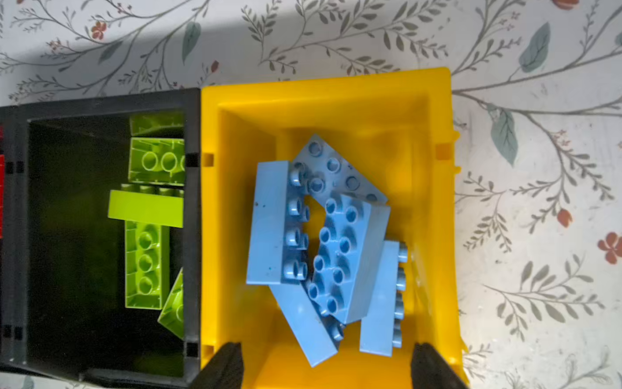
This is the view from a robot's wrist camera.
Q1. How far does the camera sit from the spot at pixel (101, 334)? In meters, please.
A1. Measured from the camera, the spot at pixel (101, 334) is 0.223 m away.

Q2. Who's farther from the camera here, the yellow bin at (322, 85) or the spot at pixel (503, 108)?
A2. When the yellow bin at (322, 85) and the spot at pixel (503, 108) are compared by camera distance, the farther is the spot at pixel (503, 108).

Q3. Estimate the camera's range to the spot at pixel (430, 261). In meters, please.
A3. Relative to the camera, the spot at pixel (430, 261) sits at a depth of 0.133 m.

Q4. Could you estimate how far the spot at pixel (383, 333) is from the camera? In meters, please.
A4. The range from the camera to the spot at pixel (383, 333) is 0.173 m.

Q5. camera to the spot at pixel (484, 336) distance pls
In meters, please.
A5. The z-distance from the camera to the spot at pixel (484, 336) is 0.189 m.

